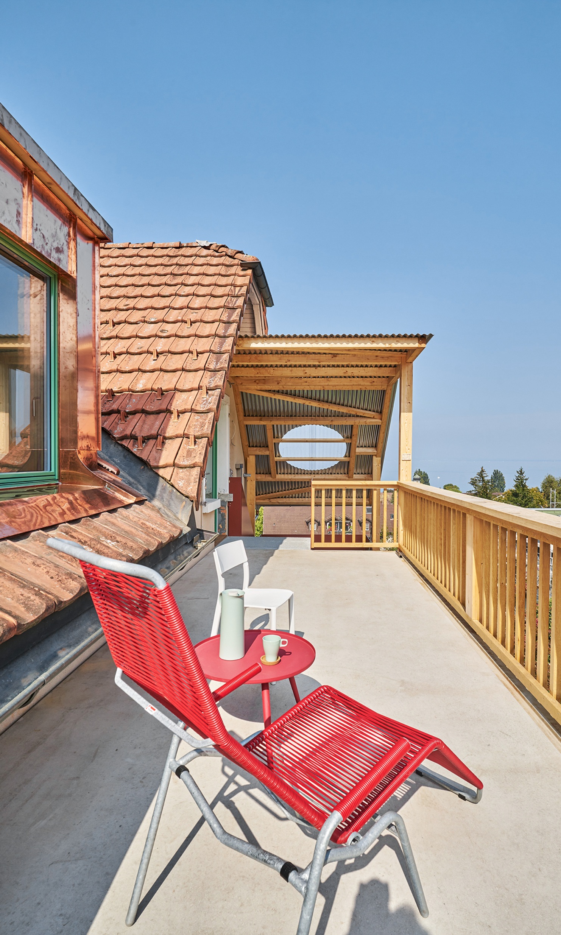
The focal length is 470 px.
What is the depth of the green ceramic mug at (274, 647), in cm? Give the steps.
Edge pixels: (274, 634), (274, 664)
Physical size ~ 12.3 cm
Size in pixels = 664 - 634 = 30 px
Depth = focal length * physical size / size in pixels = 470 * 12.3 / 30 = 192.7 cm
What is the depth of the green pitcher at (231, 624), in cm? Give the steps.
Edge pixels: (231, 588), (231, 660)
Physical size ~ 30.6 cm
Size in pixels = 660 - 588 = 72 px
Depth = focal length * physical size / size in pixels = 470 * 30.6 / 72 = 199.8 cm
